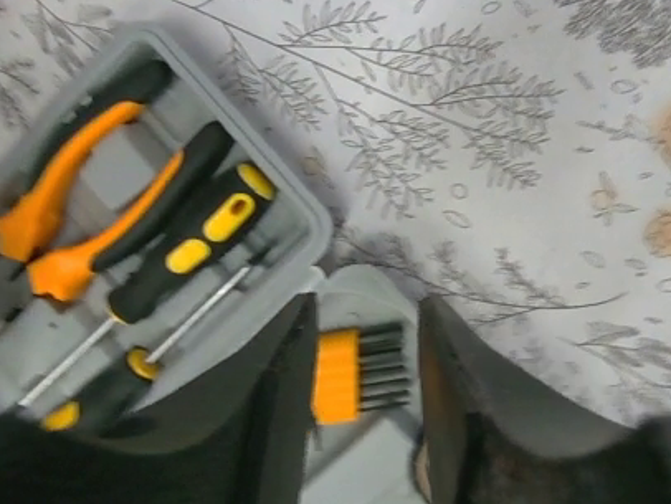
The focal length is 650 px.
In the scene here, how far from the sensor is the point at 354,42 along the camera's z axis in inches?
10.19

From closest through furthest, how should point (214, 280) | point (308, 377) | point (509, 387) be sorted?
1. point (509, 387)
2. point (308, 377)
3. point (214, 280)

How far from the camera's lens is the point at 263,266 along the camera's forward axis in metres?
0.268

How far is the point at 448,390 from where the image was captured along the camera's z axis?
0.294ft

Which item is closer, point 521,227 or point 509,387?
point 509,387

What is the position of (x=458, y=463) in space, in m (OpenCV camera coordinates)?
(0.014, 0.024, 0.075)

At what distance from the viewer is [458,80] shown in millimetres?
251

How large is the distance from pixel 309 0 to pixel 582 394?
0.635 feet

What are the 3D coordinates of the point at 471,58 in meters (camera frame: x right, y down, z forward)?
(0.054, -0.076, 0.249)

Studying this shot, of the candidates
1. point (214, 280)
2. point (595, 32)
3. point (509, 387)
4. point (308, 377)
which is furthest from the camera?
point (214, 280)

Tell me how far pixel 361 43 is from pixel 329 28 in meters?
0.015

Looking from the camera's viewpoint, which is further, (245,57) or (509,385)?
(245,57)

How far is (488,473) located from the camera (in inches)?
2.21

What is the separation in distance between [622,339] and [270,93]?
6.83 inches

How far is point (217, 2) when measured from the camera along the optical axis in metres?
0.270

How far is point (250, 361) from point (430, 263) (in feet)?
0.557

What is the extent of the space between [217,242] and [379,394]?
0.291 feet

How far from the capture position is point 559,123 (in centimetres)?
24.5

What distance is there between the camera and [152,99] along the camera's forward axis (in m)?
0.266

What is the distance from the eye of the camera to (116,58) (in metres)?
0.259

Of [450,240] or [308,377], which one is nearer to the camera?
[308,377]

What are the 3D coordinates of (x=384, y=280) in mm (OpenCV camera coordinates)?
(20, 11, 267)

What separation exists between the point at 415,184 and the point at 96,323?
0.483ft
